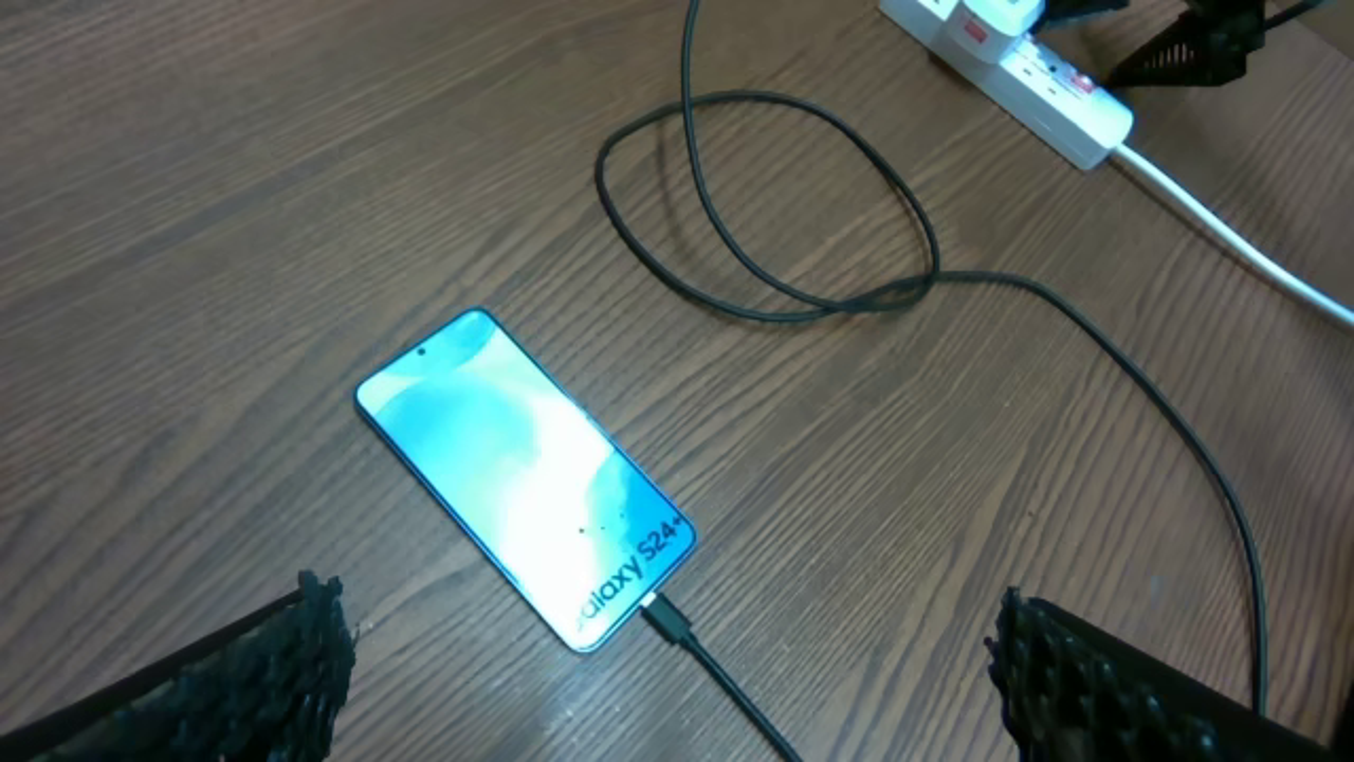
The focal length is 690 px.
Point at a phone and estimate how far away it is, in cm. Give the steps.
Pixel: (519, 464)
Edges: (408, 352), (643, 598)
Size in pixels = sqrt((643 - 408)^2 + (598 - 352)^2) = 340 px
Physical size: about 15.6 cm
Depth = focal length * physical size / size in pixels = 690 * 15.6 / 340 = 31.7 cm
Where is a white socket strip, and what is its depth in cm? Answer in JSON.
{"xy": [1037, 85], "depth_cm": 49.0}
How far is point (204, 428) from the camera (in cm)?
29.7
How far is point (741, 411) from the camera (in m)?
0.355
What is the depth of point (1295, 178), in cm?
55.0
